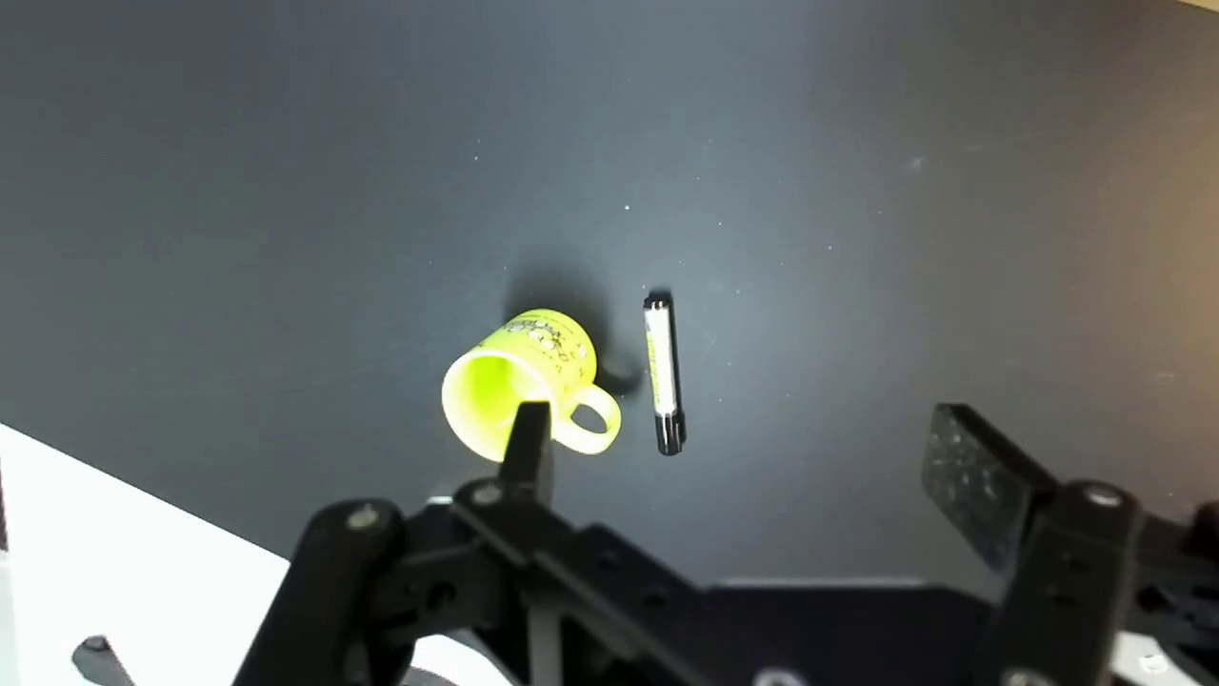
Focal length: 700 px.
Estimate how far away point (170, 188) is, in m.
0.607
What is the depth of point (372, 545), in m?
0.101
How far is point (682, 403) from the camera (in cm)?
54.7
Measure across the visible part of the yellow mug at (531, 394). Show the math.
Physical size ≈ 11.7 cm
Edge pixels: (453, 428), (596, 367)
Apparent size = sqrt((596 - 453)^2 + (428 - 367)^2) = 155 px
